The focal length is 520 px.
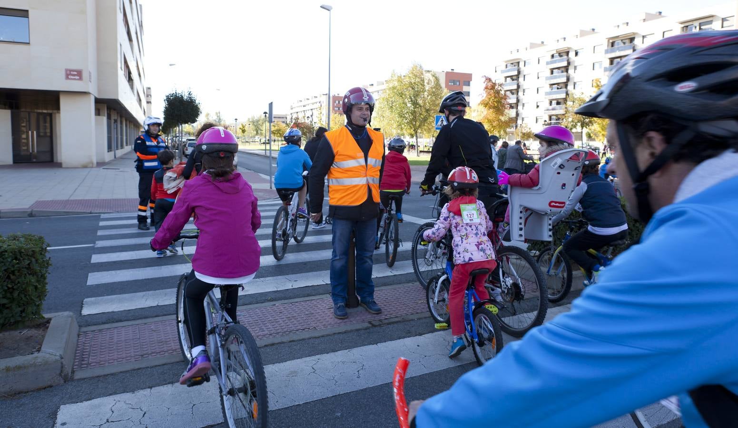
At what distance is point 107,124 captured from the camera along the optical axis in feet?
111

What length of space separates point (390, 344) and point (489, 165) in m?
2.27

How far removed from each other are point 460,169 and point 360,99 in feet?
4.62

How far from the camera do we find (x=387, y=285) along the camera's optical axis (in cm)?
675

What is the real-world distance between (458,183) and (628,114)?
3.43 m

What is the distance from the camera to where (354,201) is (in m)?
5.42

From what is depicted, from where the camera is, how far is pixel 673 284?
2.40ft

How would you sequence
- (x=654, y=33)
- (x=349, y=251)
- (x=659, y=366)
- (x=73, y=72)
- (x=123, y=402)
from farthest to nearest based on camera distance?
(x=654, y=33), (x=73, y=72), (x=349, y=251), (x=123, y=402), (x=659, y=366)

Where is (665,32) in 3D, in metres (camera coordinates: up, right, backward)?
(22.54, 36.86, -64.75)

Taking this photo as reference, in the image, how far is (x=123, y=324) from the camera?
518 cm

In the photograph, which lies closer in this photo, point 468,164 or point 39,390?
point 39,390

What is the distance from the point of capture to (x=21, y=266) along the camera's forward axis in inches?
165

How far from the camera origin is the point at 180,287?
424cm

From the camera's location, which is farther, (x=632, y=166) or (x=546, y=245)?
(x=546, y=245)

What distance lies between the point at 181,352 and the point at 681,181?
4336mm

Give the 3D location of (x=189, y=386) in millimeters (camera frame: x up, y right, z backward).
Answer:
(-1182, -1229, -3574)

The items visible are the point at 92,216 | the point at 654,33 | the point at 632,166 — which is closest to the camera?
the point at 632,166

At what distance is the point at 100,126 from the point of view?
103 feet

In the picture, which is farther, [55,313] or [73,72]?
[73,72]

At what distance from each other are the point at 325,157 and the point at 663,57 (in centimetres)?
444

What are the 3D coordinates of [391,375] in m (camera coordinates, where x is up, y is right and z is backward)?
(-1.26, 0.18, -4.07)

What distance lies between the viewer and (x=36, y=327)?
4.47 m

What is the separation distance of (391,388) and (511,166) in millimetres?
12067
